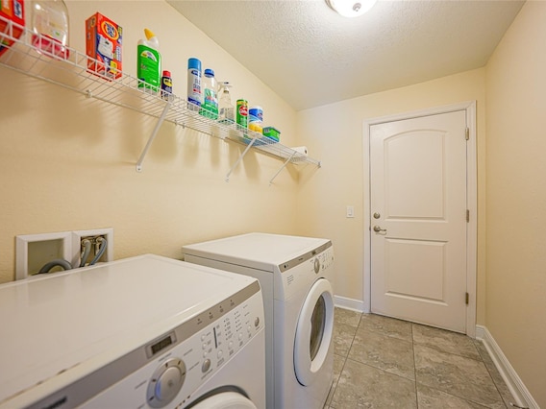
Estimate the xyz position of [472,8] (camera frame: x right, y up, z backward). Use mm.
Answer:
(1182, 1165, -1299)

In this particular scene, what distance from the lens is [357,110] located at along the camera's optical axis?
2.39m

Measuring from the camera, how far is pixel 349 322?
7.14 ft

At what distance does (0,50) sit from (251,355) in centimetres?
122

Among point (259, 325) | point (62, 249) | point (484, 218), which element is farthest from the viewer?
point (484, 218)

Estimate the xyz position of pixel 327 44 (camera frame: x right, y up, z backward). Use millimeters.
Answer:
(393, 1158, -1599)

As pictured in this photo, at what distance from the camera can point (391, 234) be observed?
88.0 inches

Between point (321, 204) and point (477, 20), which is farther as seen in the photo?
point (321, 204)

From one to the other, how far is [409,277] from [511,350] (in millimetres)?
814

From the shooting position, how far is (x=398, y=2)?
126 centimetres

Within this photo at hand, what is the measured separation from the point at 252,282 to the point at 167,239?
0.74 m

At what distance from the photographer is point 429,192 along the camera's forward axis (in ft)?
6.78

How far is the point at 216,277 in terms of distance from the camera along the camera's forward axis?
31.3 inches

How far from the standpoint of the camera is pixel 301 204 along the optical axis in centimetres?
271

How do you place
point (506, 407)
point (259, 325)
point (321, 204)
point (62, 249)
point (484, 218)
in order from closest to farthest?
point (259, 325)
point (62, 249)
point (506, 407)
point (484, 218)
point (321, 204)

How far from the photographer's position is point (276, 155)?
2220 millimetres

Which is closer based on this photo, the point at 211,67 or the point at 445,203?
the point at 211,67

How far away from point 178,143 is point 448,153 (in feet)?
7.44

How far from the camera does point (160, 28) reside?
4.05 feet

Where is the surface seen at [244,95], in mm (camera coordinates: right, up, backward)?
(-239, 923, -1878)

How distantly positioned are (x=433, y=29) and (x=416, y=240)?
1.69 metres

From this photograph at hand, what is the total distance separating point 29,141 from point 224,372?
1040mm

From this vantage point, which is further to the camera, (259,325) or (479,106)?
(479,106)
